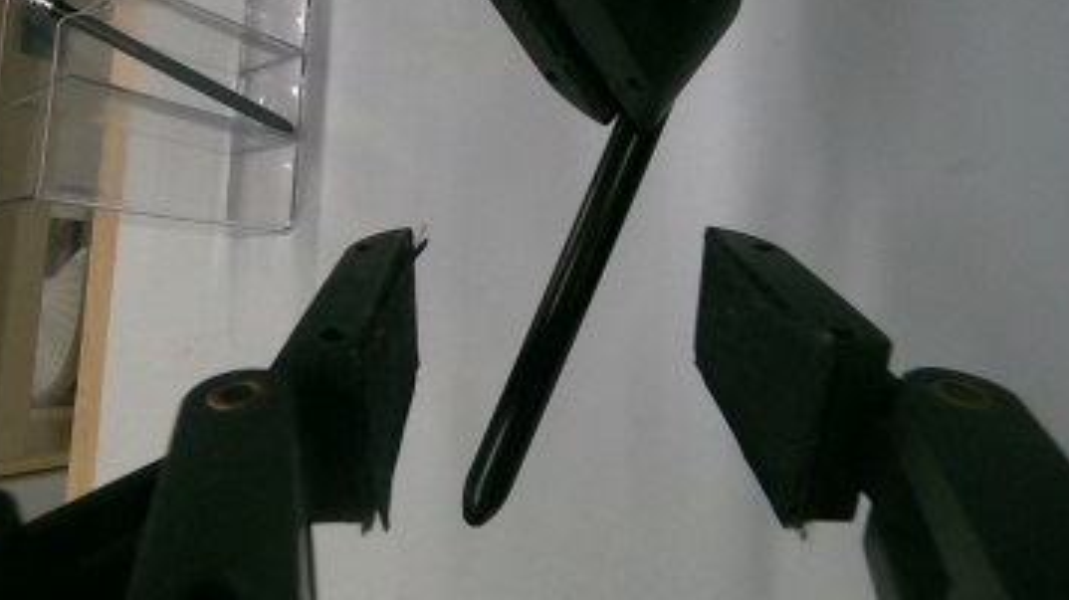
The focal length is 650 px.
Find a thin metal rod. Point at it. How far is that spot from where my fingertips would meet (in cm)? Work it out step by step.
Where the fingertips would meet: pixel (549, 284), depth ≈ 11.4 cm
Thin metal rod: pixel (631, 144), depth ≈ 10.4 cm
Forward = object depth − fingertip depth = 10.4 − 11.4 = -1.0 cm
Right of the fingertips ≈ 1.3 cm
Down from the fingertips ≈ -2.3 cm
Straight-line distance = √(forward² + right² + down²) = √((-1.0)² + 1.3² + (-2.3)²) = 2.8 cm
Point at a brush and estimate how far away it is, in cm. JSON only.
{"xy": [222, 100], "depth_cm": 26.6}
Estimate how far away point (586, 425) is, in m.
0.196
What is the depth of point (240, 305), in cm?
31.4
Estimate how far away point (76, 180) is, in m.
0.220
